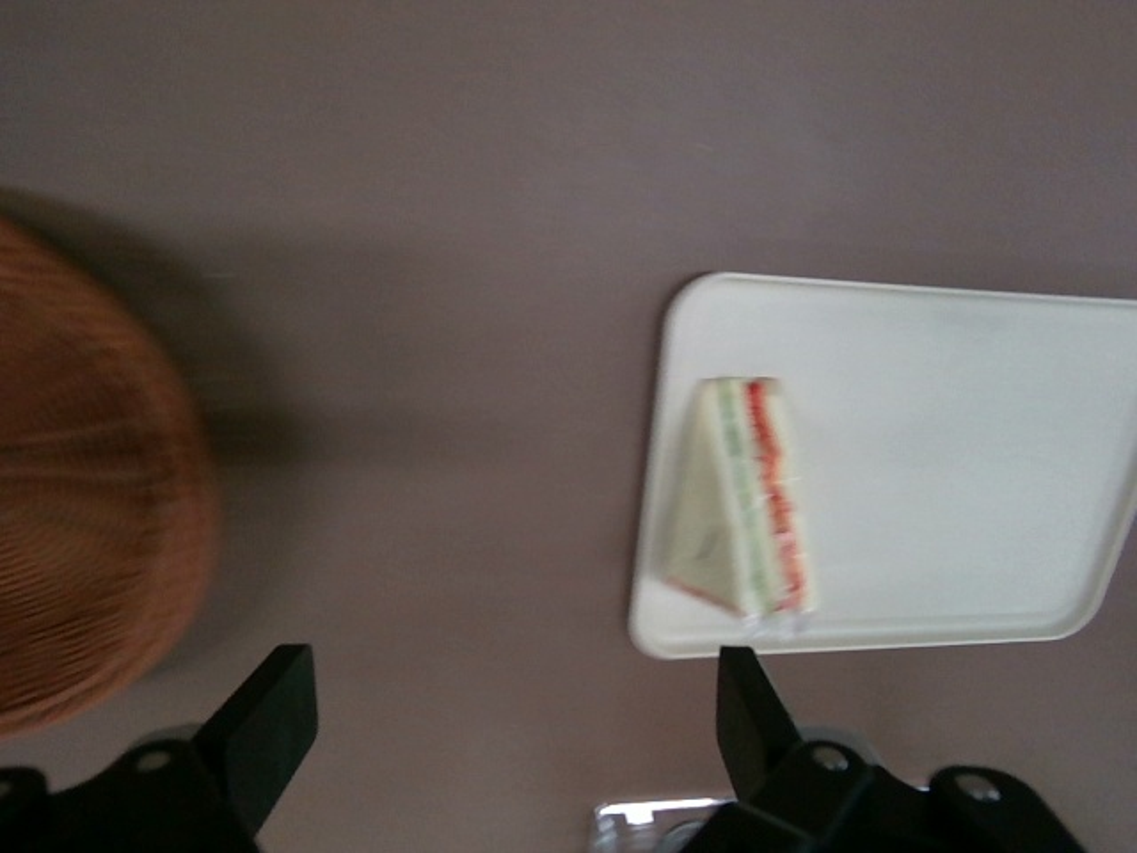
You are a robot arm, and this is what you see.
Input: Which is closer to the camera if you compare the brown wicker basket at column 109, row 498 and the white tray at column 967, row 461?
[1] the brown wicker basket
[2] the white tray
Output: 1
